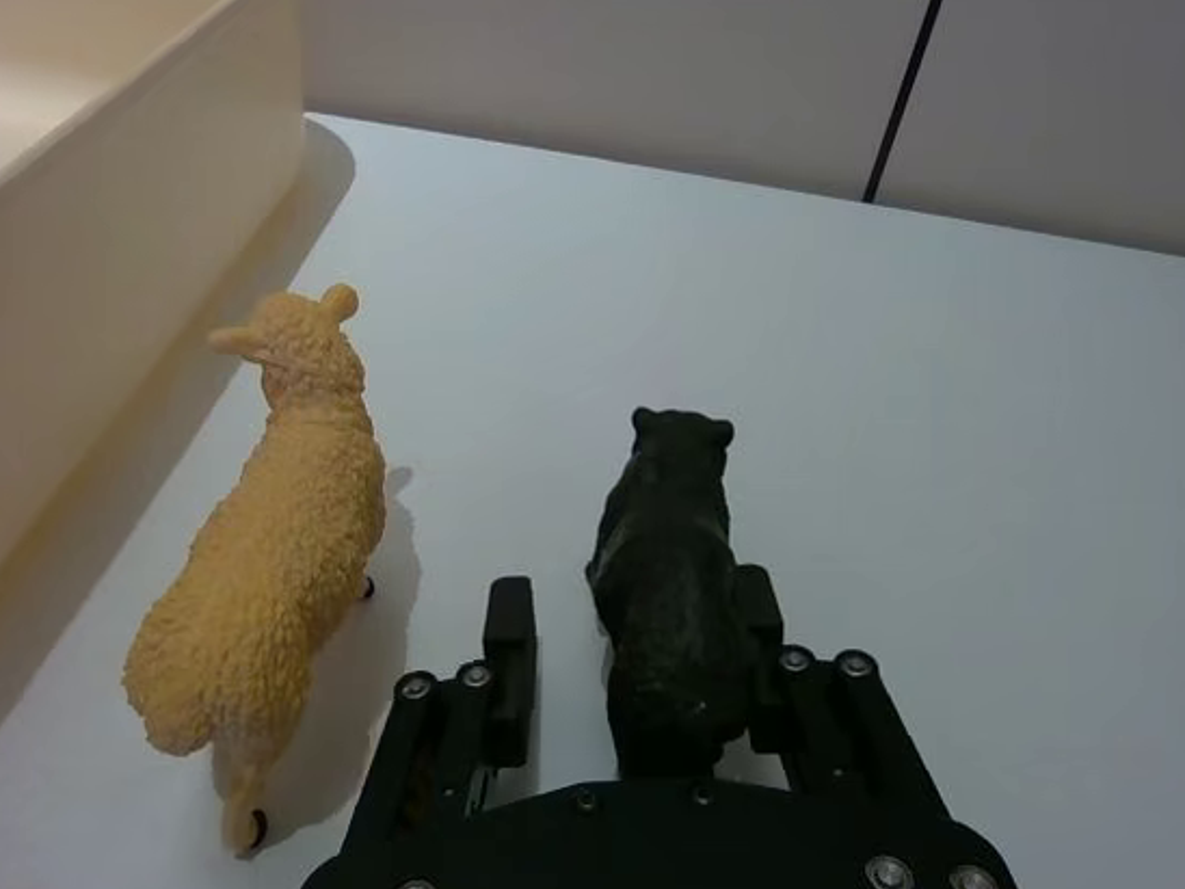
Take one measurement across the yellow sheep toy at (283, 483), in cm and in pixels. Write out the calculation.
True span ~ 8.9 cm
Edges: (214, 744), (337, 284)
Apparent span = sqrt((337 - 214)**2 + (744 - 284)**2) = 476 px
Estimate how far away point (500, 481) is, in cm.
23.0
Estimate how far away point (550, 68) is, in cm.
34.4
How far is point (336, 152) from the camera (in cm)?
33.4
